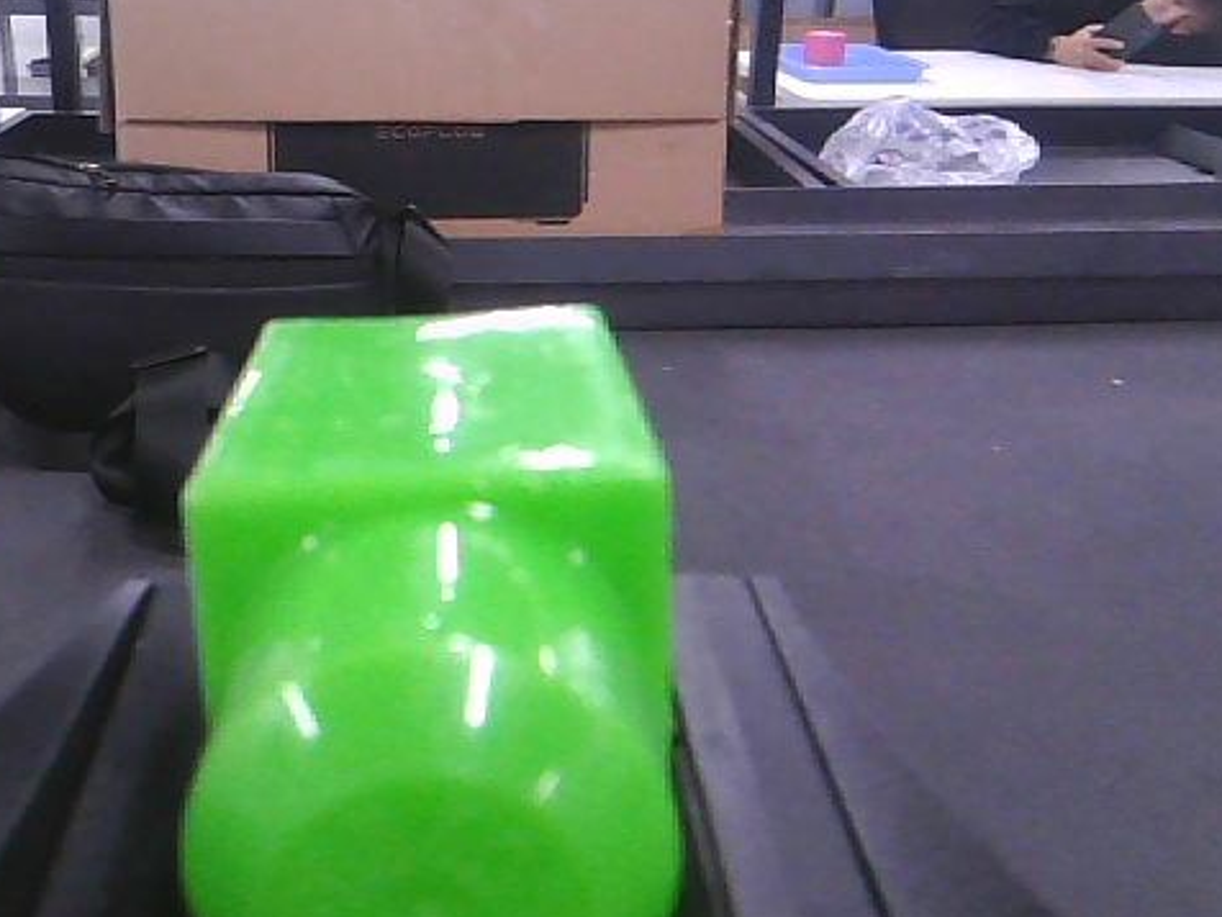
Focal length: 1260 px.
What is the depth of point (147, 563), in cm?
65.2
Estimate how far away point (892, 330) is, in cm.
97.2
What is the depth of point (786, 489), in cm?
73.2
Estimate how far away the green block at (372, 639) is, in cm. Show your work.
Physical size: about 3.3 cm
Edges: (196, 639), (671, 639)
Size in the image = 671 - 196 = 475 px
Distance from the camera = focal length * physical size / size in the image = 1260 * 3.3 / 475 = 8.8 cm
